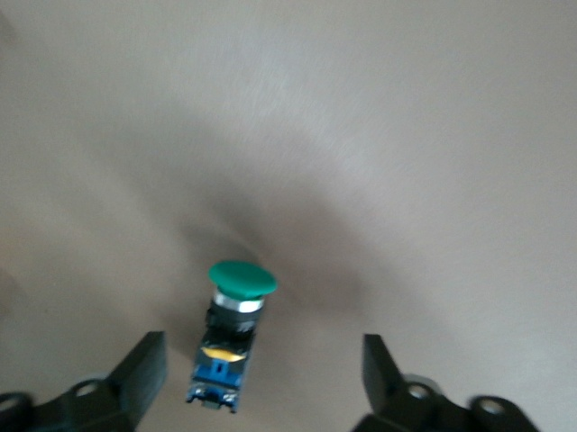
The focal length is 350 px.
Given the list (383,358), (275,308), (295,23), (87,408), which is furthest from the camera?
(275,308)

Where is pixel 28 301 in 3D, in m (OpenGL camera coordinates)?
(-0.170, -0.054, -0.223)

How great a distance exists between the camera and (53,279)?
0.725ft

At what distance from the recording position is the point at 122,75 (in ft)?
0.663

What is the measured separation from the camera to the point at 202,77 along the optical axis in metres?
0.202

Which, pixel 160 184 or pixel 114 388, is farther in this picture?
pixel 160 184

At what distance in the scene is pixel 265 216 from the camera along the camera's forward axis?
214mm

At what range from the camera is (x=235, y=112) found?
204 millimetres

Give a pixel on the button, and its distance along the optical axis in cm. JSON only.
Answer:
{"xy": [242, 282], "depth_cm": 19.7}

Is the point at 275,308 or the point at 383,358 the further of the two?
the point at 275,308

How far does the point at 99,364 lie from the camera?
0.753ft

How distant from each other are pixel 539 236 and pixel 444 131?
0.291 feet

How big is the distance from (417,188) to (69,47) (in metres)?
0.220

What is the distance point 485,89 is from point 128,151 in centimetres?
21.3

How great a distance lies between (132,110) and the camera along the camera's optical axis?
20.5 centimetres

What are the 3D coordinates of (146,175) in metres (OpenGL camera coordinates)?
(-0.087, 0.026, -0.211)

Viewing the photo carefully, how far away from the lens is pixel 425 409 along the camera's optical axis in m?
0.097

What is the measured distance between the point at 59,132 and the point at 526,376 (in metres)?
0.332
